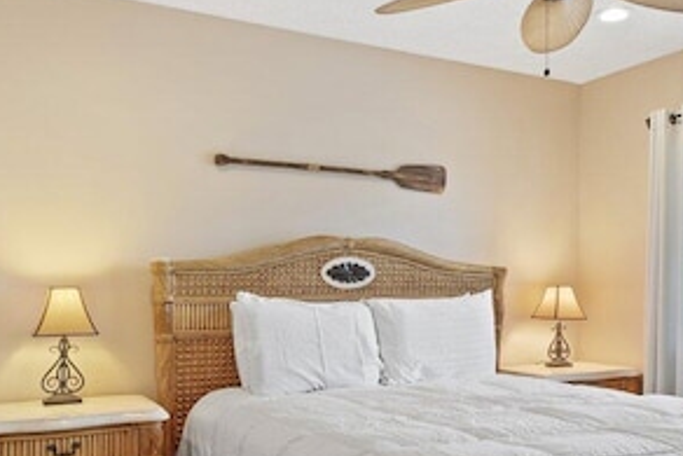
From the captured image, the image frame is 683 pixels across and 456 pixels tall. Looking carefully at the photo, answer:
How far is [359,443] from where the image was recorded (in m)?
2.04

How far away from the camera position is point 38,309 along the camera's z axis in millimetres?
3332

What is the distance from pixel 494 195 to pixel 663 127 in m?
1.03

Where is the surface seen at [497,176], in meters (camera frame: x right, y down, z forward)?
(0.96, -0.30, 4.49)

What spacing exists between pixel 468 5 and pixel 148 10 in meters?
1.48

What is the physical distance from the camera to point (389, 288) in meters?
3.97

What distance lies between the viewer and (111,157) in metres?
3.53

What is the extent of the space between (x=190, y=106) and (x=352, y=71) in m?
0.90

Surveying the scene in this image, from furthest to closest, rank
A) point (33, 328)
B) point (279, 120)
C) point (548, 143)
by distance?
point (548, 143) → point (279, 120) → point (33, 328)

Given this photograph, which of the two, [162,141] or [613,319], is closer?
[162,141]

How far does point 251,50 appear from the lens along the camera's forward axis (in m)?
3.85

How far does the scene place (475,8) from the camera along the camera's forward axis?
3.55 m

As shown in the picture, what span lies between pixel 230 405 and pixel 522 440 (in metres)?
1.37

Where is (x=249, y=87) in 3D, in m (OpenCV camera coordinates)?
(-0.44, -0.67, 3.84)

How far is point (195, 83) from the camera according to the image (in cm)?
373

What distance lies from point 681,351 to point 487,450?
2309mm

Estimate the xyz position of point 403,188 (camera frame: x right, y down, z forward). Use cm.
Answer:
(36, -21, 416)

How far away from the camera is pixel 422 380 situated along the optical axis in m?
3.46

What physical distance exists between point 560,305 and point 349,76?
1762 mm

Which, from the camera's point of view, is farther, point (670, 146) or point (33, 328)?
point (670, 146)

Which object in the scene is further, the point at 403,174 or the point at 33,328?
the point at 403,174

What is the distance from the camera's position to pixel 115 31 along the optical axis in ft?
11.8

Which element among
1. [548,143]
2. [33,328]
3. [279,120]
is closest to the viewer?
[33,328]
